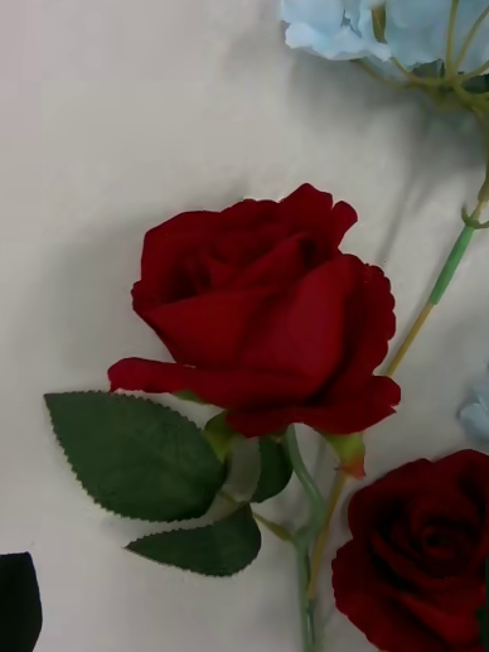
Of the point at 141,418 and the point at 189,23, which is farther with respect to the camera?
the point at 141,418

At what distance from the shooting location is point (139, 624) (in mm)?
220

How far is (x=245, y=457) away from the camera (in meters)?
0.206

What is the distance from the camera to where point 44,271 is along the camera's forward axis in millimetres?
176

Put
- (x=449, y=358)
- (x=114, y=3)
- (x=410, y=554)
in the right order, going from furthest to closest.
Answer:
(x=449, y=358)
(x=410, y=554)
(x=114, y=3)

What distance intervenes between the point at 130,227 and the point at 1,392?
7.7 centimetres

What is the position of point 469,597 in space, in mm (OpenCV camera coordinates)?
(80, 97, 173)

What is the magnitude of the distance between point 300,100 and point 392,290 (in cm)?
8.2

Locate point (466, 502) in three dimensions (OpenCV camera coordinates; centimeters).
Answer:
(8.7, 6.9, 19.0)

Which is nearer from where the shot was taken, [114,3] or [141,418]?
[114,3]

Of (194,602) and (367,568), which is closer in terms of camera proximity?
(367,568)

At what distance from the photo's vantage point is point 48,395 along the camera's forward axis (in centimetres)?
18.7

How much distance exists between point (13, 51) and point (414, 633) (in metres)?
0.248

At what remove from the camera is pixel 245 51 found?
6.69 inches

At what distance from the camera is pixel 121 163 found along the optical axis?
0.172 metres

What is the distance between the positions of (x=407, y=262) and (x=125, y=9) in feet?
0.449

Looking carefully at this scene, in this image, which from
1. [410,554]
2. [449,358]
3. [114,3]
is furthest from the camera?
[449,358]

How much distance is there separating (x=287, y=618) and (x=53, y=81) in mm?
245

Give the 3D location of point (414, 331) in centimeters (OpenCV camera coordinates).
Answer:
(7.2, 0.2, 20.8)

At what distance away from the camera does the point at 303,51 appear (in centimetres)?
17.3

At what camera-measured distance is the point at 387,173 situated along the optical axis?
189mm

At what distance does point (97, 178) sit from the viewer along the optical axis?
0.172 metres

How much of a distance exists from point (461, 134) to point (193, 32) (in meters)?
0.109
